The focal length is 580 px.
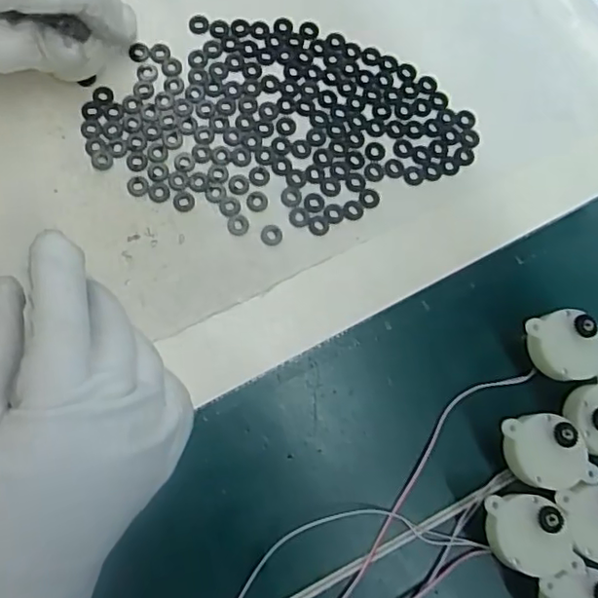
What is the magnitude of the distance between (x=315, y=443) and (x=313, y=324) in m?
0.056

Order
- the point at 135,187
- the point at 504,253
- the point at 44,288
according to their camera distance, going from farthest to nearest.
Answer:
1. the point at 504,253
2. the point at 135,187
3. the point at 44,288

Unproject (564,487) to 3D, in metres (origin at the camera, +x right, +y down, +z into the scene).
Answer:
(0.113, 0.081, 0.269)

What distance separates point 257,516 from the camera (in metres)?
0.265

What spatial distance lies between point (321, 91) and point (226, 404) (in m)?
0.172

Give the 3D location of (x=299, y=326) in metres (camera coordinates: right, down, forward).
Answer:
(-0.001, 0.013, 0.286)

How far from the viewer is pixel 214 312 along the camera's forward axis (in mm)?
280

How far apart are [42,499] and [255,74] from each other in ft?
0.750

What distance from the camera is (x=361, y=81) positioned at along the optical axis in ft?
1.033

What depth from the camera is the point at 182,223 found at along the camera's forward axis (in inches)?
11.25

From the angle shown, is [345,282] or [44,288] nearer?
[44,288]

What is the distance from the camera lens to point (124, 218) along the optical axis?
0.280 meters

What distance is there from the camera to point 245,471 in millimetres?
271

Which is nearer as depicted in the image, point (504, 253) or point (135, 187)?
point (135, 187)

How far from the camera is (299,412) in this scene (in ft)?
0.921

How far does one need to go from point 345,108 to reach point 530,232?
0.115 metres

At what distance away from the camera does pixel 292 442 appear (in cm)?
27.8

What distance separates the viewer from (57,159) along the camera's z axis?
0.279 m

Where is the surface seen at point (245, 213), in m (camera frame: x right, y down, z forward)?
(-0.027, -0.043, 0.291)

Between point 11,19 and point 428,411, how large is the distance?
0.265 metres

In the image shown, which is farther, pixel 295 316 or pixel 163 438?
pixel 295 316

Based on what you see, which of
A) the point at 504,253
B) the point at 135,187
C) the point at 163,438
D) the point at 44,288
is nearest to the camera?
the point at 44,288

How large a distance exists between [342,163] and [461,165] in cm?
6.3
